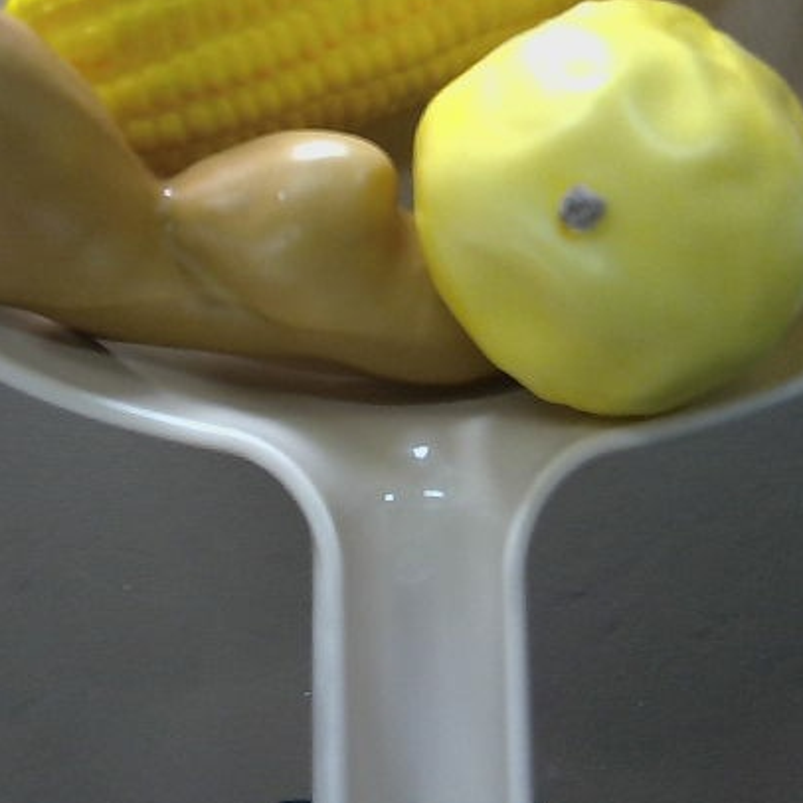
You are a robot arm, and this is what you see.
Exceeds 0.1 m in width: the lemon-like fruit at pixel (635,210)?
No.

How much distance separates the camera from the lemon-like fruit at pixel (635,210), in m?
0.125

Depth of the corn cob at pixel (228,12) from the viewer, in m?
0.149

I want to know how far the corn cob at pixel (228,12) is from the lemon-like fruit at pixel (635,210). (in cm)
7.3

